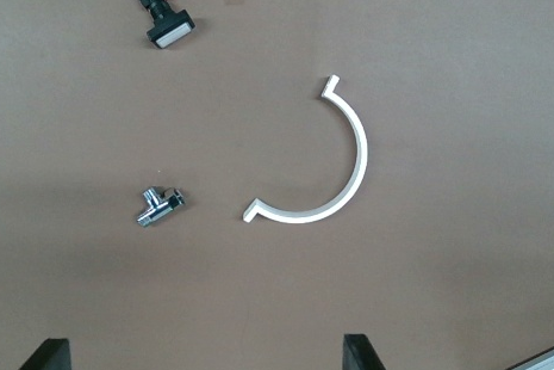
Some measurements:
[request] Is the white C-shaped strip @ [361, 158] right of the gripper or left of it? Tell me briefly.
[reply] Right, that's it.
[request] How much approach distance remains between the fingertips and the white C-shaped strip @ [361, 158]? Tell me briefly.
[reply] Still 369 millimetres.
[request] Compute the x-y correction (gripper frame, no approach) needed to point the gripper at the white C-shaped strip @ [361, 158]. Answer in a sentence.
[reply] You'd move 150 millimetres to the right and 46 millimetres up.
